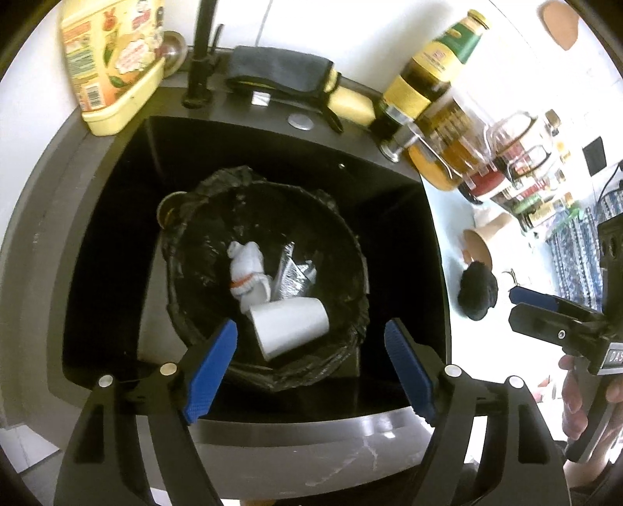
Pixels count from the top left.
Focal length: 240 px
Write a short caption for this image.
Gripper above a lined bin in a sink

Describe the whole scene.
A wide-angle view looks down into a dark kitchen sink where a bin lined with a black bag holds a white cup and some crumpled rubbish. Bottles, jars and a cloth sit around the sink's edge. Black gripper fingers with blue pads reach in from the bottom, and a hand holds another gripper on the right.

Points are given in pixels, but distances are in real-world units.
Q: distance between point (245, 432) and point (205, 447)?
approx 1.5 inches

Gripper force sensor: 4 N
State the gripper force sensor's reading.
The gripper force sensor reads 4 N.

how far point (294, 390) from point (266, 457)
It comes to 3.6 inches.

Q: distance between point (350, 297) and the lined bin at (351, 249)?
Approximately 2.5 inches.

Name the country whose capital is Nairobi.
Nairobi is the capital of Kenya.

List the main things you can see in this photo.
There is a dark sink, a bin lined with a black bag holding some rubbish, a grey cloth, a bottle with a green and yellow label, several jars, a yellowish container and black grippers with blue pads.

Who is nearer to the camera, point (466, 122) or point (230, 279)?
I'd say point (466, 122).

